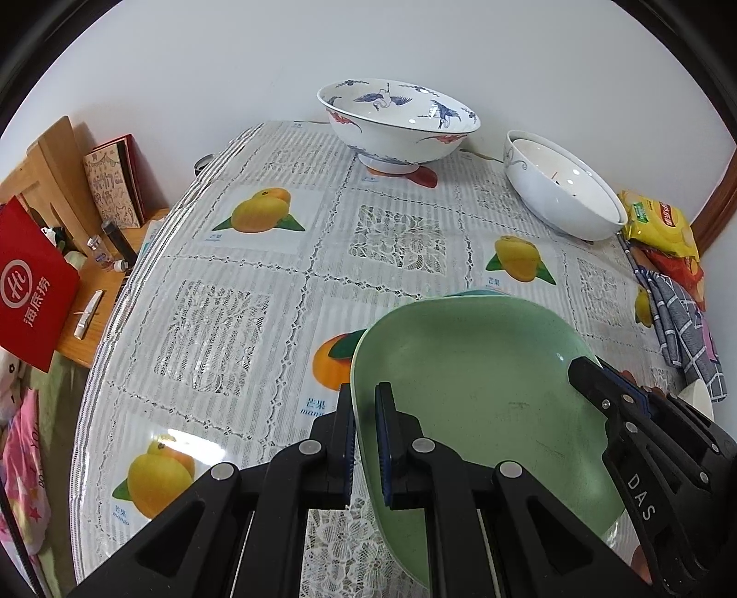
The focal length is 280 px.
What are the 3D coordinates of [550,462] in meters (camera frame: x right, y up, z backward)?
(0.110, -0.084, -0.125)

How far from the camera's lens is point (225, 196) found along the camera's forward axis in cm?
24.7

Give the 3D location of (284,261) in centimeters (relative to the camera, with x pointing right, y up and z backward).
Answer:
(-6.2, 4.6, -21.2)

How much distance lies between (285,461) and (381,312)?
142 millimetres

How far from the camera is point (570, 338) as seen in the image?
0.140 metres

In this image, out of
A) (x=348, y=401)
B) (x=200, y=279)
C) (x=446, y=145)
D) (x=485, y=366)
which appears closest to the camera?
(x=348, y=401)

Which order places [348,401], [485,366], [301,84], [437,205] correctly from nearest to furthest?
[348,401]
[485,366]
[437,205]
[301,84]

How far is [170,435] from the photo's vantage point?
0.142 meters

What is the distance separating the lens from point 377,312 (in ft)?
0.653

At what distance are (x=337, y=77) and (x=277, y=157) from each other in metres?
0.163

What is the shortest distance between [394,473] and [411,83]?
43.4 centimetres

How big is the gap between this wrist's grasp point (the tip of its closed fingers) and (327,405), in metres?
0.046

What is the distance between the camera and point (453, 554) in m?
0.040

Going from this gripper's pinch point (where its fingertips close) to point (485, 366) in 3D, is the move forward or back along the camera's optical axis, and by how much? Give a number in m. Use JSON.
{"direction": "forward", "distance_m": 0.026}

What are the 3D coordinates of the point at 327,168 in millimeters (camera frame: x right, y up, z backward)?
(-41, 169, -281)

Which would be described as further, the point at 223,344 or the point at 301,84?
the point at 301,84

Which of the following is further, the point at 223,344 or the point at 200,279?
the point at 200,279

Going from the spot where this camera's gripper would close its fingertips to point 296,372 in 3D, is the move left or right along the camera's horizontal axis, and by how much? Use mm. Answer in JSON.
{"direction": "left", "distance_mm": 42}

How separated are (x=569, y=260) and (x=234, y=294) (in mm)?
329

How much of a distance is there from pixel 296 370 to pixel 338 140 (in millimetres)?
304

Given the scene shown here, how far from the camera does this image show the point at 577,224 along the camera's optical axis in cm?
23.6

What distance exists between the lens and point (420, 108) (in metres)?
0.294

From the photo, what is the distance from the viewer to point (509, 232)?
26.2 cm

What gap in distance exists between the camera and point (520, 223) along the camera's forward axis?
27.4 cm

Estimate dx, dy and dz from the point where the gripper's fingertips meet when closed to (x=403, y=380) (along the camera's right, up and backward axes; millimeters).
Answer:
(21, 3, -17)

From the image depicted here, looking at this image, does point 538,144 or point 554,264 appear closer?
point 554,264

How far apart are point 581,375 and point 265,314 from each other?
0.208 meters
